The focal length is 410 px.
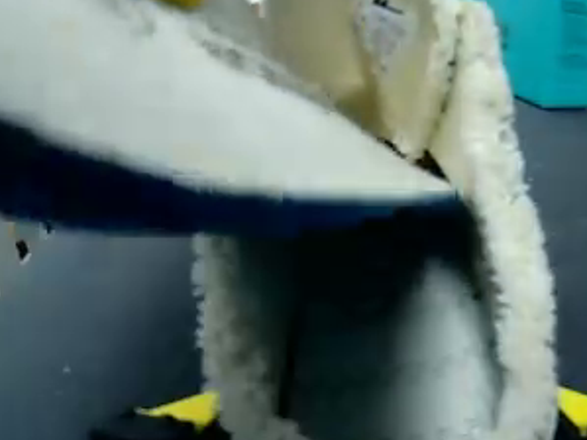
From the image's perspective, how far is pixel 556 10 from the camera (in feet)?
1.044

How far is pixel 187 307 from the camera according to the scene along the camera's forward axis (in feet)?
0.573

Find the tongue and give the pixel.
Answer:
(362,30)

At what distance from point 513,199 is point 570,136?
11.33 inches

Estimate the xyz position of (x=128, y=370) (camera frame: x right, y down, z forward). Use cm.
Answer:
(-6.7, 5.6, 14.5)

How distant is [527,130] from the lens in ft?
1.033

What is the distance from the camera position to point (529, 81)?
1.284ft

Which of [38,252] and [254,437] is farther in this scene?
[38,252]

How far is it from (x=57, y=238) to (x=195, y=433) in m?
0.267

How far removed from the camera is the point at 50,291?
0.696 feet

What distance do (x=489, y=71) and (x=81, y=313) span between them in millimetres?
202

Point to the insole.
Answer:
[67, 109]

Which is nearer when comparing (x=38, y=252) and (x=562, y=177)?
(x=562, y=177)

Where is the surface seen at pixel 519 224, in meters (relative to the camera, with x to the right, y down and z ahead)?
(0.047, 0.001, 0.076)

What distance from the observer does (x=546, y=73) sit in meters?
0.355

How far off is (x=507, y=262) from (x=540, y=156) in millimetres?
235

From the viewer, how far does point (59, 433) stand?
0.391 feet

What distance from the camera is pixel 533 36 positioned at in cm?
36.2

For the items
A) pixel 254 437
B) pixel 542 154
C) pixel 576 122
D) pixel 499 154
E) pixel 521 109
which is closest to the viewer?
pixel 254 437
